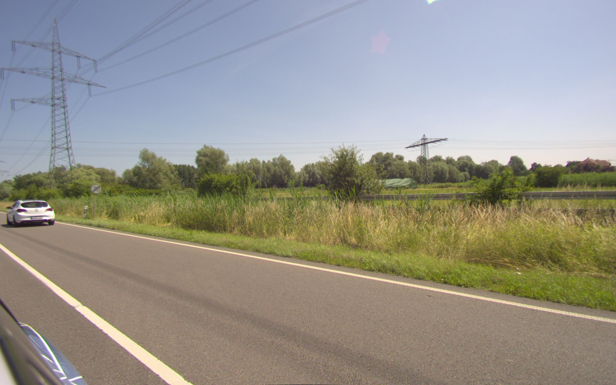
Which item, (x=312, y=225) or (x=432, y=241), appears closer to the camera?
(x=432, y=241)

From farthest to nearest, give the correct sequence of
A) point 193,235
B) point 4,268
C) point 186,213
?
point 186,213 → point 193,235 → point 4,268

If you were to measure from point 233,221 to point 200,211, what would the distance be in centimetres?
182

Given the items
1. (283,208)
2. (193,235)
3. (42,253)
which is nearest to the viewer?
(42,253)

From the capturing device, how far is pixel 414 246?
773 centimetres

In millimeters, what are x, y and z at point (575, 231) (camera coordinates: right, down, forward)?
(5378, 776, 6324)

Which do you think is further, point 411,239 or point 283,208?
point 283,208

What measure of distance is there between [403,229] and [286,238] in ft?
12.0

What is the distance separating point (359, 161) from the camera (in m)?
19.1

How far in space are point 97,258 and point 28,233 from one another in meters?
9.86

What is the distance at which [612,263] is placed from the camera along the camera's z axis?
556 centimetres

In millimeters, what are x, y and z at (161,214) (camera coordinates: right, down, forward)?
(-7815, 1215, 17667)

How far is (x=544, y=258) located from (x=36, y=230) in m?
20.3

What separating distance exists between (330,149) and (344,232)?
1091 cm

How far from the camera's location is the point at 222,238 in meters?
10.1

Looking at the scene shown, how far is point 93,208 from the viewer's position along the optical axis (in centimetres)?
2426

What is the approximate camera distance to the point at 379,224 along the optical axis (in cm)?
977

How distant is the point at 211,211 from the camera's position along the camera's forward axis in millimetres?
14242

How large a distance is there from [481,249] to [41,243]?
13.4 m

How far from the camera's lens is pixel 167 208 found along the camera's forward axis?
684 inches

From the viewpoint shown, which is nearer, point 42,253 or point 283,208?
point 42,253

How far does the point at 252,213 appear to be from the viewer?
12609 millimetres

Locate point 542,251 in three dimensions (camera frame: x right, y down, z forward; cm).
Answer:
(466, 114, 623)
